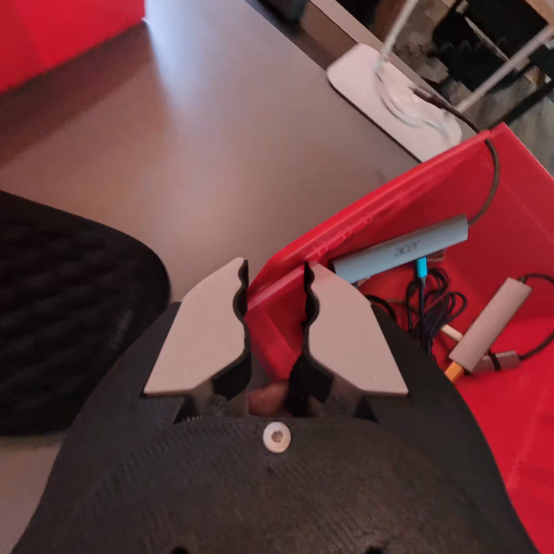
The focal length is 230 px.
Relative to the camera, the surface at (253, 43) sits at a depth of 0.303 m.
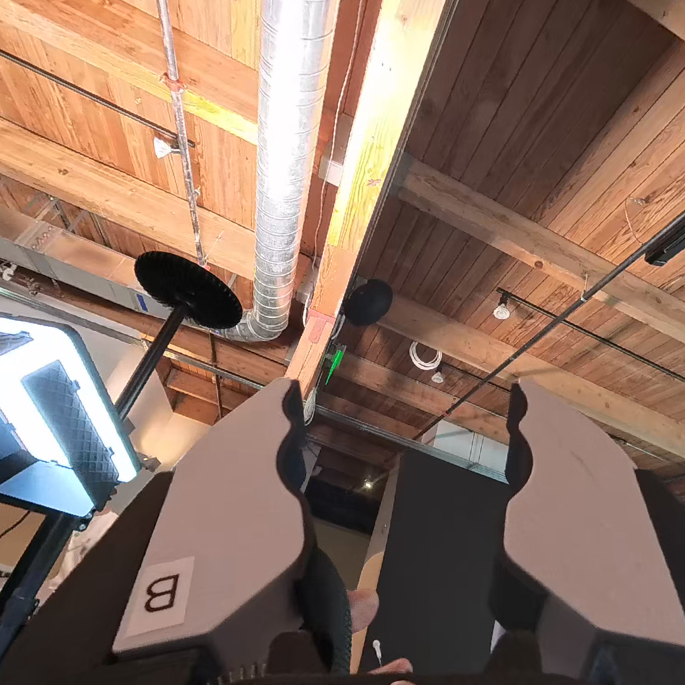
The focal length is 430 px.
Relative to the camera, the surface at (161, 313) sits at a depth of 3.846 m.
